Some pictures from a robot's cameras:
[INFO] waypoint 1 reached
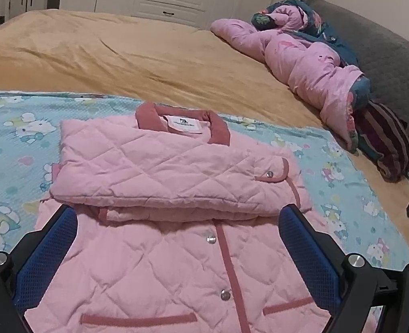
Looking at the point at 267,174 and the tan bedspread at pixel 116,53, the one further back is the tan bedspread at pixel 116,53.
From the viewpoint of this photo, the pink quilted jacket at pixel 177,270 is 33.0 cm away.
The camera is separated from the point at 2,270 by 5.5 cm.
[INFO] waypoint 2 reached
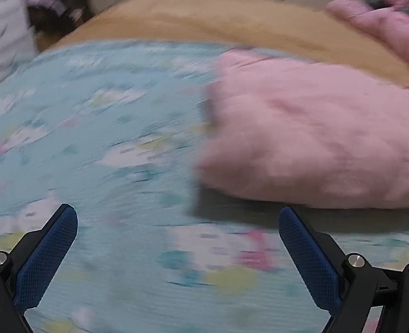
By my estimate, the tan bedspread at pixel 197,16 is 84.4 cm from the camera.
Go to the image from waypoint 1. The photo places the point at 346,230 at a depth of 52.9 cm.
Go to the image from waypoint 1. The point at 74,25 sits 102.6 cm from the camera.
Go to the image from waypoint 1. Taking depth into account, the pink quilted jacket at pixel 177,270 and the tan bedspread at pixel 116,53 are 86.5 cm apart.
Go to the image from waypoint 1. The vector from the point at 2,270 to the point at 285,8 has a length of 180.6 cm.
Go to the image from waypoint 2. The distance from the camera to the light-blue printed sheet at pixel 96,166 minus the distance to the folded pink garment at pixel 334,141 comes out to 6.0 cm.
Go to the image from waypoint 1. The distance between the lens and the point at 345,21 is 145.7 cm.
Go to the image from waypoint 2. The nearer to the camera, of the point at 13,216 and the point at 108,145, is the point at 13,216.
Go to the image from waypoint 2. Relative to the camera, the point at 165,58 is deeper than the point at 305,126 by 27.9 cm.
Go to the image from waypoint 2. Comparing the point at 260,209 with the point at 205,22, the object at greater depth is the point at 205,22.
